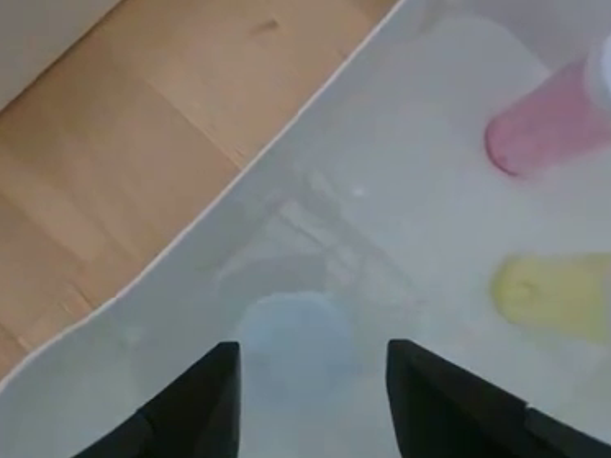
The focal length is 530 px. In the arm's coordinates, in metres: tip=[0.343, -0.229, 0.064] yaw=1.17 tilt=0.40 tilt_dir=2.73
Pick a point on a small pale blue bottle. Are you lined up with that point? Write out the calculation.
Small pale blue bottle: at (297, 347)
Going straight down, the gripper lands at: (305, 344)
Offset right in the picture ≈ -0.003 m
Offset up in the picture ≈ -0.001 m
Picture right, in the arm's axes = (cos(yaw), sin(yaw)) = (cos(1.17), sin(1.17)) = (0.390, 0.921)
Picture up, in the arm's axes = (-sin(yaw), cos(yaw)) = (-0.921, 0.390)
Move = offset right * picture right + offset up * picture up = -0.003 * (0.390, 0.921) + (-0.001) * (-0.921, 0.390) = (0.000, -0.003) m
Target = tip + move = (0.343, -0.229) + (0.000, -0.003) = (0.343, -0.232) m
Length of the move = sqrt(0.000^2 + (-0.003)^2) = 0.003 m
Lined up (within 0.02 m)? 0.003 < 0.02, so yes
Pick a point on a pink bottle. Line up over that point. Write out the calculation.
Pink bottle: at (561, 123)
Going straight down, the gripper lands at: (305, 344)
Offset right in the picture ≈ 0.064 m
Offset up in the picture ≈ 0.060 m
Picture right, in the arm's axes = (cos(yaw), sin(yaw)) = (cos(1.17), sin(1.17)) = (0.390, 0.921)
Picture up, in the arm's axes = (-sin(yaw), cos(yaw)) = (-0.921, 0.390)
Move = offset right * picture right + offset up * picture up = 0.064 * (0.390, 0.921) + 0.060 * (-0.921, 0.390) = (-0.030, 0.082) m
Target = tip + move = (0.343, -0.229) + (-0.030, 0.082) = (0.313, -0.147) m
Length of the move = sqrt((-0.030)^2 + 0.082^2) = 0.087 m
Lined up already (within 0.02 m)? 0.087 >= 0.02, so no
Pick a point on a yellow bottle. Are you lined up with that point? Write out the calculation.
Yellow bottle: at (567, 295)
Going straight down, the gripper lands at: (305, 344)
Offset right in the picture ≈ 0.067 m
Offset up in the picture ≈ 0.015 m
Picture right, in the arm's axes = (cos(yaw), sin(yaw)) = (cos(1.17), sin(1.17)) = (0.390, 0.921)
Picture up, in the arm's axes = (-sin(yaw), cos(yaw)) = (-0.921, 0.390)
Move = offset right * picture right + offset up * picture up = 0.067 * (0.390, 0.921) + 0.015 * (-0.921, 0.390) = (0.012, 0.068) m
Target = tip + move = (0.343, -0.229) + (0.012, 0.068) = (0.355, -0.161) m
Length of the move = sqrt(0.012^2 + 0.068^2) = 0.069 m
Lined up (within 0.02 m)? 0.069 >= 0.02, so no
